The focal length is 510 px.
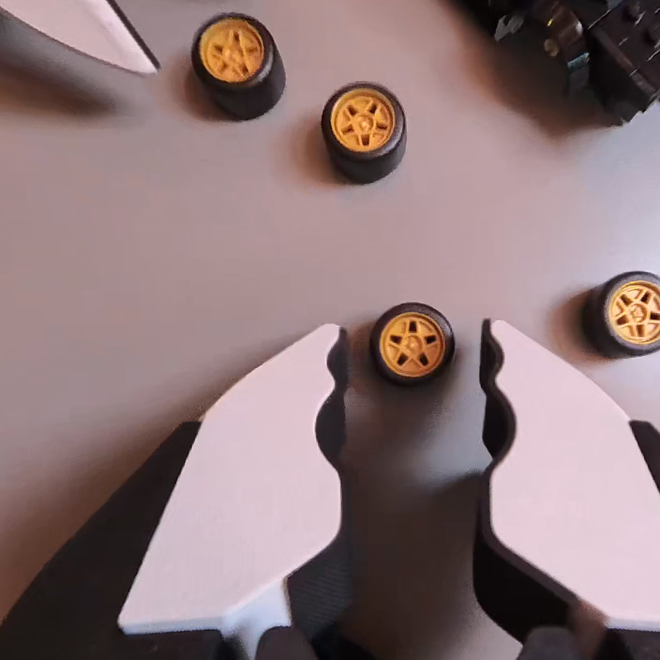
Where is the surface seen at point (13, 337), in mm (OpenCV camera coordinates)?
(-90, 4, 171)

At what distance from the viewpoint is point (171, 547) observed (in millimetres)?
74

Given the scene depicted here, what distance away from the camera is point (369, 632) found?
0.471 ft

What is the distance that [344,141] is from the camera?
0.148 meters

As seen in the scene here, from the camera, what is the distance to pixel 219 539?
7.4 cm

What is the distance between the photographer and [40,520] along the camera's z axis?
16.3cm

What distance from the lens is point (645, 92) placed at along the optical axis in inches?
4.88

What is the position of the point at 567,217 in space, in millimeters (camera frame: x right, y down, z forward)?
(74, -34, 150)

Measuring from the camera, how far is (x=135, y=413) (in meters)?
0.163

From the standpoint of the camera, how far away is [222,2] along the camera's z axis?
174 millimetres

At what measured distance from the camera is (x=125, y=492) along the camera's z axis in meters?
0.085
